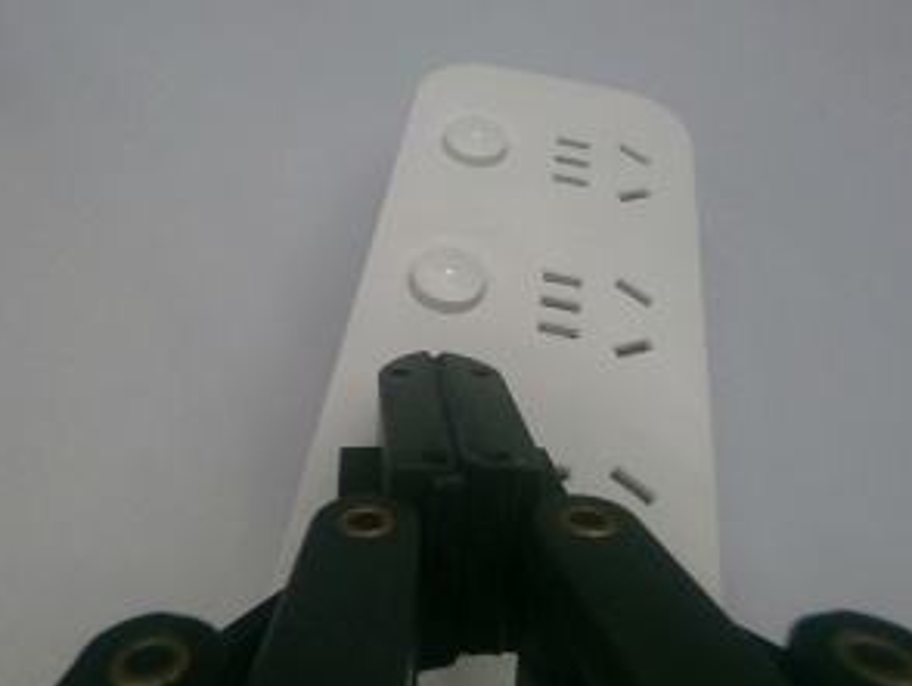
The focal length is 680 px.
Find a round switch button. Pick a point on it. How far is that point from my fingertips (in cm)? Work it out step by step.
Where the fingertips would meet: pixel (412, 411), depth ≈ 11.2 cm
Round switch button: pixel (448, 274), depth ≈ 13.1 cm
Ahead = object depth - fingertip depth = 13.1 - 11.2 = 1.9 cm
Right of the fingertips ≈ 0.9 cm
Down from the fingertips ≈ -2.5 cm
Total distance = √(ahead² + right² + down²) = √(1.9² + 0.9² + (-2.5)²) = 3.3 cm
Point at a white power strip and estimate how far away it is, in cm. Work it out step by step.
Location: (535, 271)
Edges: (353, 323), (703, 333)
Size in the image = √((703 - 353)² + (333 - 323)²) = 350 px
Actual size ≈ 6.7 cm
Distance = focal length × actual size / size in the image = 680 × 6.7 / 350 = 13.0 cm
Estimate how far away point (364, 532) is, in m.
0.069
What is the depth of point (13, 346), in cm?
15.5
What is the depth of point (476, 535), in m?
0.072
